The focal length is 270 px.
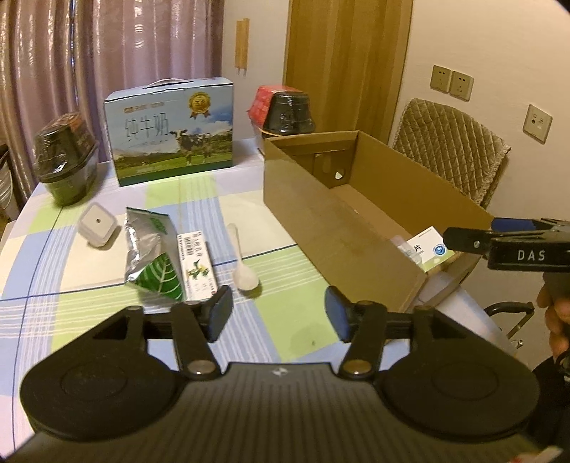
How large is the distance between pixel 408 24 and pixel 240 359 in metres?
1.135

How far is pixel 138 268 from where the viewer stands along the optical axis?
0.964ft

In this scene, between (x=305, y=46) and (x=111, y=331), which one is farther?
(x=305, y=46)

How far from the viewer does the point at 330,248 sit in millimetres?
330

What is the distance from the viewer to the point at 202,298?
296mm

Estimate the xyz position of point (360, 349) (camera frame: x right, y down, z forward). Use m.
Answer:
(0.023, 0.035, 0.068)

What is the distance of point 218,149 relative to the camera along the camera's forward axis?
0.566 metres

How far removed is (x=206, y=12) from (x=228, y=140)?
1062 mm

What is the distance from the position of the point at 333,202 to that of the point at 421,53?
0.871 metres

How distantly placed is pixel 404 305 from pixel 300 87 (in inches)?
27.62

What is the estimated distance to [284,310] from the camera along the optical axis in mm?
322

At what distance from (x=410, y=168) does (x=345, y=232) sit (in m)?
0.225

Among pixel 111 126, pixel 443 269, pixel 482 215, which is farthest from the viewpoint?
pixel 111 126

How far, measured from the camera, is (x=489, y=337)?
0.275m

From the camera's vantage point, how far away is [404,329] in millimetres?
86

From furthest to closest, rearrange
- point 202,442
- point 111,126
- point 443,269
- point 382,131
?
point 382,131
point 111,126
point 443,269
point 202,442

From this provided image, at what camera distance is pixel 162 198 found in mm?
492

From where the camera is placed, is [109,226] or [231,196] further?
[231,196]

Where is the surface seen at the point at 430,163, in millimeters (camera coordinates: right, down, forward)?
(509, -214, 782)

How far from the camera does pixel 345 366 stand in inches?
2.37

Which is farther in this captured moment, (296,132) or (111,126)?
(296,132)

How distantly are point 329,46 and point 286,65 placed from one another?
0.529 ft

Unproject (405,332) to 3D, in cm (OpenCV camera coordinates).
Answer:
(4.7, 4.0, 8.7)
